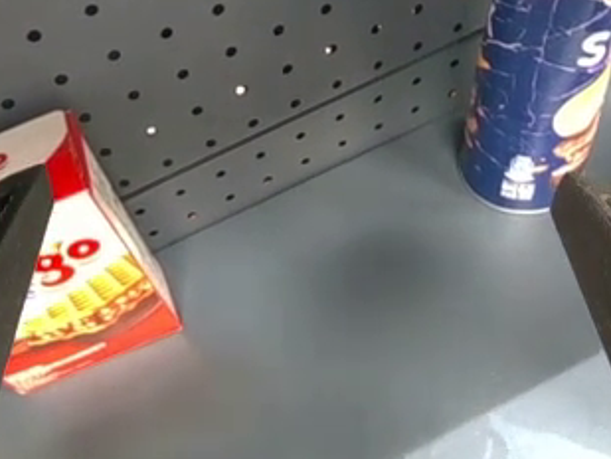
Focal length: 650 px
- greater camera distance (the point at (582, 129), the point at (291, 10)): The point at (582, 129)
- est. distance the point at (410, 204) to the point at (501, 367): 10.2 cm
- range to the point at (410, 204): 36.7 cm
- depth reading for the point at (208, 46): 28.7 cm
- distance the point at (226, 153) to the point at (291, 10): 8.7 cm
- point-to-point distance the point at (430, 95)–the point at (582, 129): 8.4 cm
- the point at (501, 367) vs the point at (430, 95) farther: The point at (430, 95)
